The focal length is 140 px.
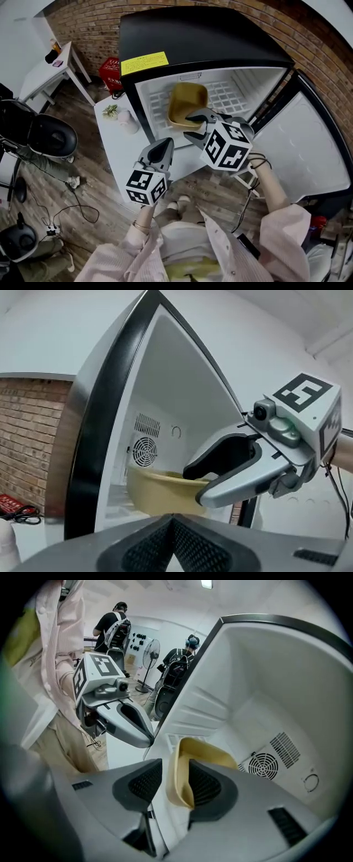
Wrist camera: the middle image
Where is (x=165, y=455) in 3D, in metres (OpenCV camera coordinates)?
(-0.034, 0.077, 0.425)

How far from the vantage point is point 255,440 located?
158 millimetres

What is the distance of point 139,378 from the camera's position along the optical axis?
10.64 inches

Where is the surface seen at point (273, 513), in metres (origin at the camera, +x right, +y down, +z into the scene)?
(0.275, 0.226, 0.298)

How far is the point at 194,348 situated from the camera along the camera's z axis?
0.184 metres

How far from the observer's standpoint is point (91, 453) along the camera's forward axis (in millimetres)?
79

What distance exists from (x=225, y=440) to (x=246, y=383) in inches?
37.90

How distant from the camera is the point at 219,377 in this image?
249 mm

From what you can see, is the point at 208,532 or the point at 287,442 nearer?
the point at 208,532

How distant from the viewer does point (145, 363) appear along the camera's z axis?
0.221 m

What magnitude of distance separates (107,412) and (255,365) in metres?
1.264

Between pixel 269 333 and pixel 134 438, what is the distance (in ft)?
5.862

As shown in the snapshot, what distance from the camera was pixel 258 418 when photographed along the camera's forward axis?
158 mm

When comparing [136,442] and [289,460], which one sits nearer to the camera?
[289,460]

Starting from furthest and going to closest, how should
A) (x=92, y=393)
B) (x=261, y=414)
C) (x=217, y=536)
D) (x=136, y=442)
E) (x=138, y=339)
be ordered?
(x=136, y=442) > (x=261, y=414) > (x=138, y=339) > (x=92, y=393) > (x=217, y=536)

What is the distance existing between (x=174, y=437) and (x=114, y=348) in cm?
38.2

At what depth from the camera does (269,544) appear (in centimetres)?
4.4

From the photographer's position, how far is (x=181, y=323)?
0.156m

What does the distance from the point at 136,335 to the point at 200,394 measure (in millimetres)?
215

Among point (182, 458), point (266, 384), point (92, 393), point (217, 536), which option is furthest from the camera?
point (266, 384)

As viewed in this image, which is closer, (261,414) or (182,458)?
(261,414)

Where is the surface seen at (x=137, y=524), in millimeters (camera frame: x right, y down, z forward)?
(-28, 68, 83)

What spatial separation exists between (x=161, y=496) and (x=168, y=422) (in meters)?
0.318
